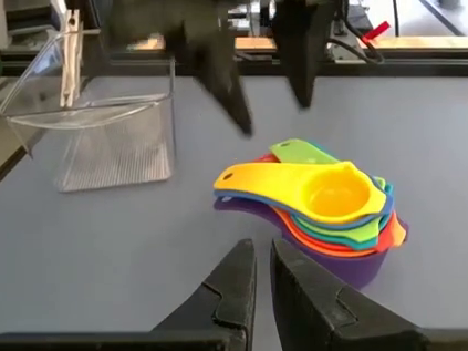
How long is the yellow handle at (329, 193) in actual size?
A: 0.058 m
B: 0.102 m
B: 0.102 m
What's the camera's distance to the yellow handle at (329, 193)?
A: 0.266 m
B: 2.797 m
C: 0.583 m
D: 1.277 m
A: 0.266 m
